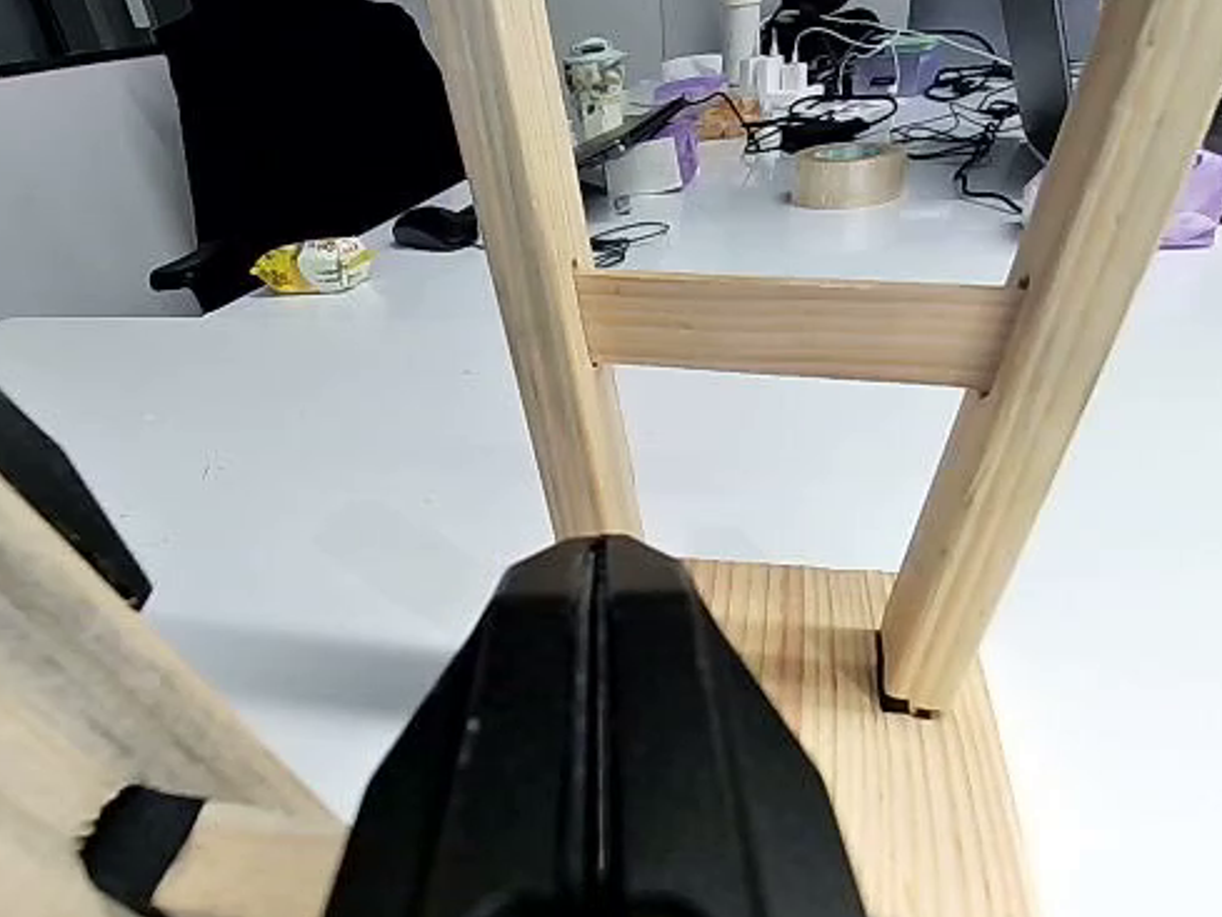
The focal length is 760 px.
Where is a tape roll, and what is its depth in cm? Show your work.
Location: (835, 176)
Opposite edges: (798, 176), (903, 176)
Span in pixels = 903 − 798 = 105 px
Real span ≈ 10.5 cm
Depth = focal length × real span ÷ span in pixels = 760 × 10.5 ÷ 105 = 76.0 cm
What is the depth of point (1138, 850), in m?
0.202
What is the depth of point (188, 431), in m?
0.493
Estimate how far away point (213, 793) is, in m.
0.094
